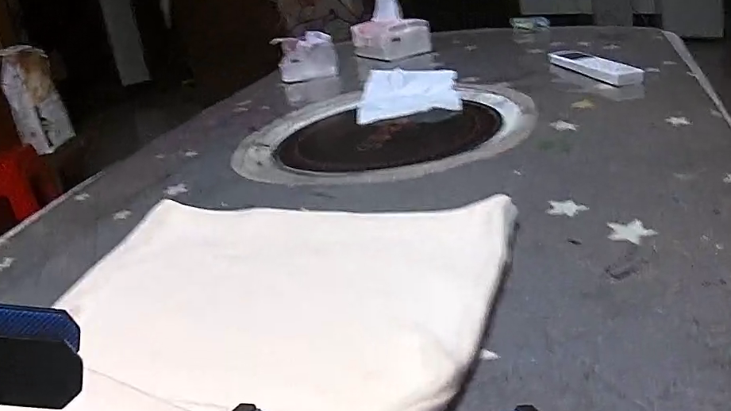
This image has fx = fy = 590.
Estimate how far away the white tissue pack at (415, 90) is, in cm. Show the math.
Physical size ≈ 11.8 cm
Edges: (360, 98), (457, 85)
Size in pixels = √((457 − 360)² + (98 − 85)²) = 98 px
Distance = focal length × physical size ÷ size in pixels = 590 × 11.8 ÷ 98 = 71.0 cm
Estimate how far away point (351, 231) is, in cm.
38.1
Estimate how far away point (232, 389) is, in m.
0.27
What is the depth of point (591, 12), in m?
4.29
